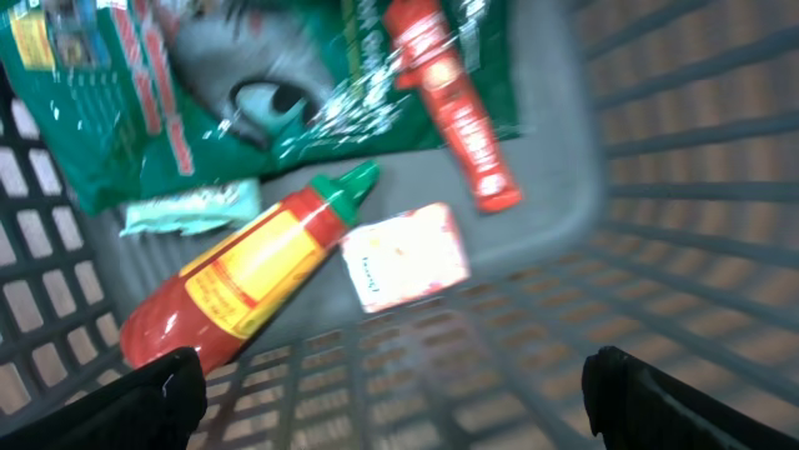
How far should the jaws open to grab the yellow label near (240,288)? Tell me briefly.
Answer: About 4.1 cm across.
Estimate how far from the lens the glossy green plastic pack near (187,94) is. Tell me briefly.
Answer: 21.8 cm.
